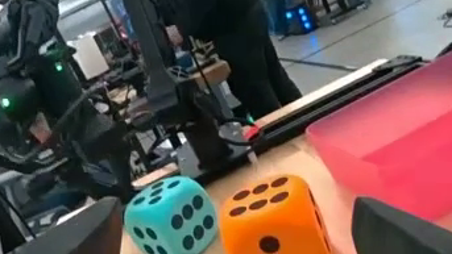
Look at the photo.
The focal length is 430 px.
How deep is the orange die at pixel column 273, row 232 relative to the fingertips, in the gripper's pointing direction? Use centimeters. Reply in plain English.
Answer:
Along where the gripper points, the separation between its tips and the orange die at pixel column 273, row 232 is 20.5 cm.
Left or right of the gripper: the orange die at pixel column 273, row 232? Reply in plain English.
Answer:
The orange die at pixel column 273, row 232 lies to the gripper's right.
